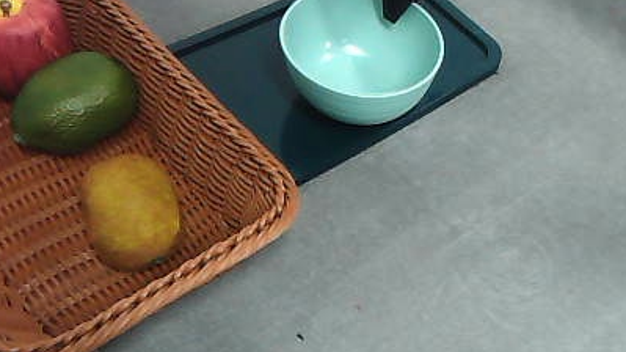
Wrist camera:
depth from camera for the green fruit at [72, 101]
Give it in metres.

Roughly 0.452 m

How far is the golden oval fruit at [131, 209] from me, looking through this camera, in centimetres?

Roughly 41.8 cm

